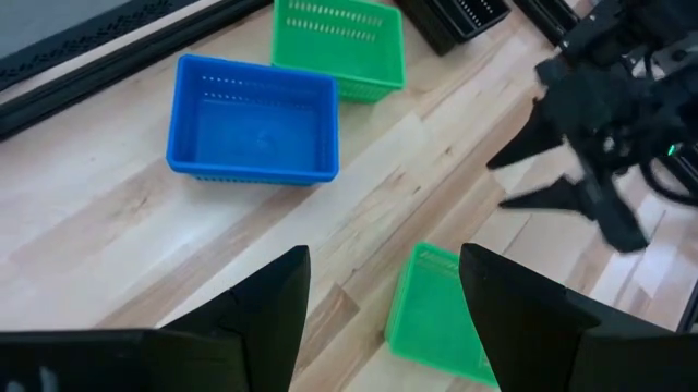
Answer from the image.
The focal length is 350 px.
Input: Report the depth value at the surface at (180,149). Reply in plain English.
Output: 32.3 centimetres.
Input: At what distance from the camera does the surface at (205,15) appear? Reply in plain English.
Output: It's roughly 41.9 centimetres from the lens.
Input: How far from the surface at (280,253) is the surface at (548,243)? Reply in plain English.
Output: ~37.2 centimetres
Input: The surface at (548,243) vs the surface at (227,49), which is nearer the lens? Reply in plain English.
Output: Looks like the surface at (227,49).
Input: Please give distance of the surface at (160,162) from the surface at (437,130). Reply in plain English.
Output: About 34.9 centimetres apart.
Input: How far is it from the surface at (227,49) over to the surface at (205,15)? Reply in plain English.
Output: Around 4.4 centimetres.
Input: How far is the surface at (437,130) from where the picture was taken? Reply in plain English.
Output: It's roughly 49.3 centimetres from the lens.
